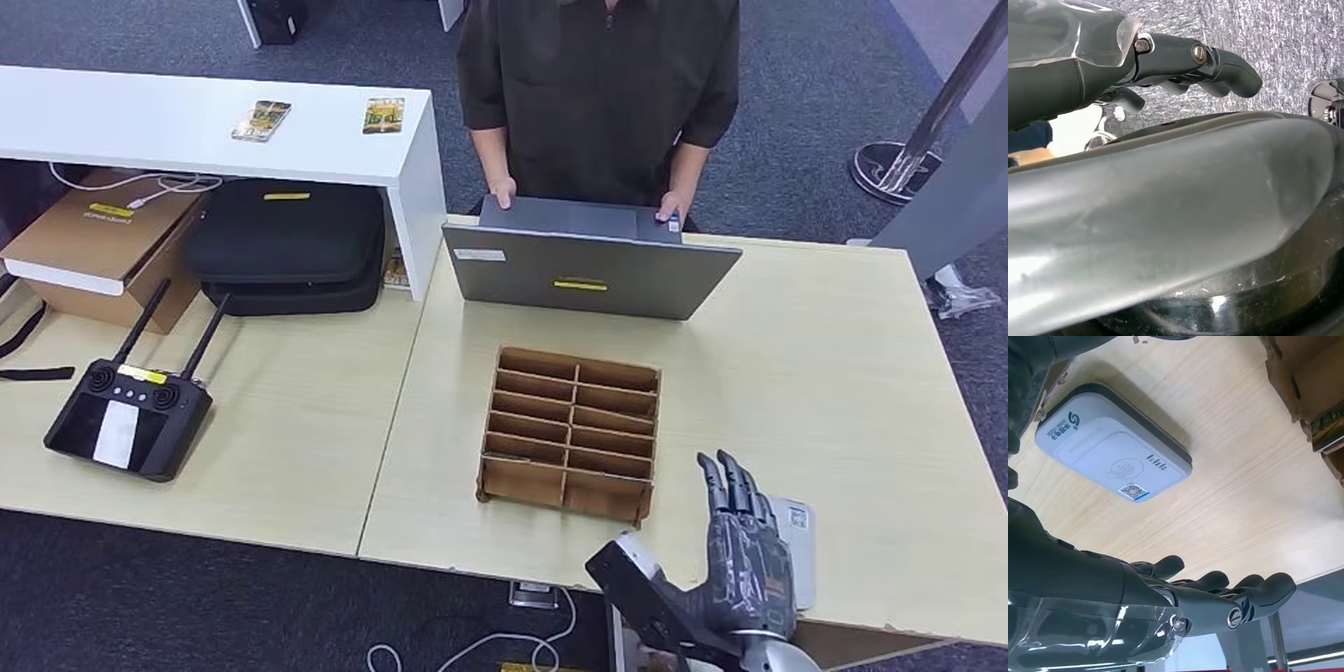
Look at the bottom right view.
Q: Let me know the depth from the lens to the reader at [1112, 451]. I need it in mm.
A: approximately 263 mm
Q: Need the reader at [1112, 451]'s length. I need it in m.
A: approximately 0.122 m
